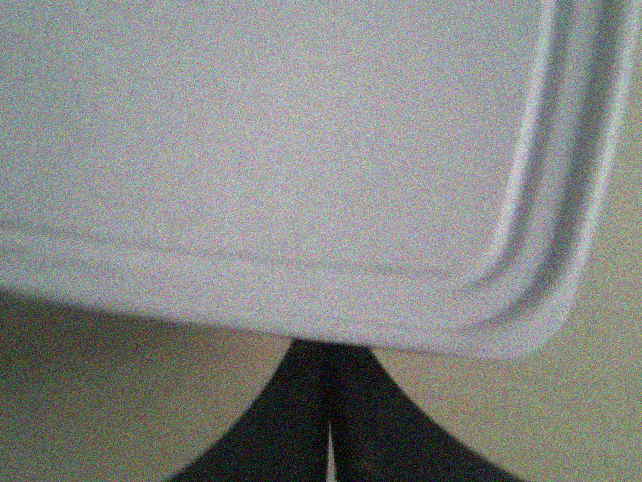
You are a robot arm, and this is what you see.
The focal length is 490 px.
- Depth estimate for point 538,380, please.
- about 6.0 in
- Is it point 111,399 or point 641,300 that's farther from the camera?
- point 111,399
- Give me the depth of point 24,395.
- about 7.2 in
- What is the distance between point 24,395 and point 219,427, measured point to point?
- about 3.0 in
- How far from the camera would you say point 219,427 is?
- about 6.7 in
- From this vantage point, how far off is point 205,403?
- about 6.7 in
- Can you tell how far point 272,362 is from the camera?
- about 6.6 in
